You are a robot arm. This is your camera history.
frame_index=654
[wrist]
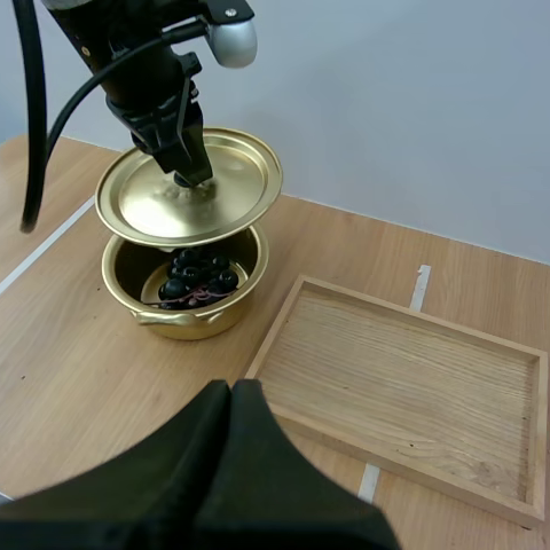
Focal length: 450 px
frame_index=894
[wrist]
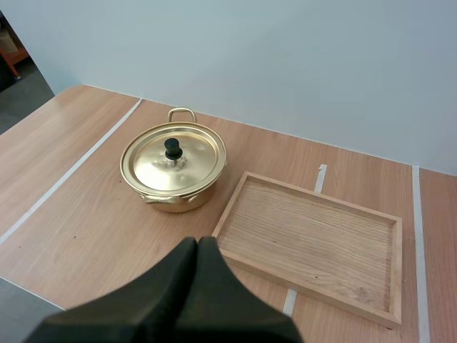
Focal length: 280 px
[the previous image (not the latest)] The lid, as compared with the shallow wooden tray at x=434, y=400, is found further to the left in the image.
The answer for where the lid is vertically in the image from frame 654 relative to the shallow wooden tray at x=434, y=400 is up.
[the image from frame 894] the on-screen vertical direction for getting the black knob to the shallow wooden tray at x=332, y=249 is down
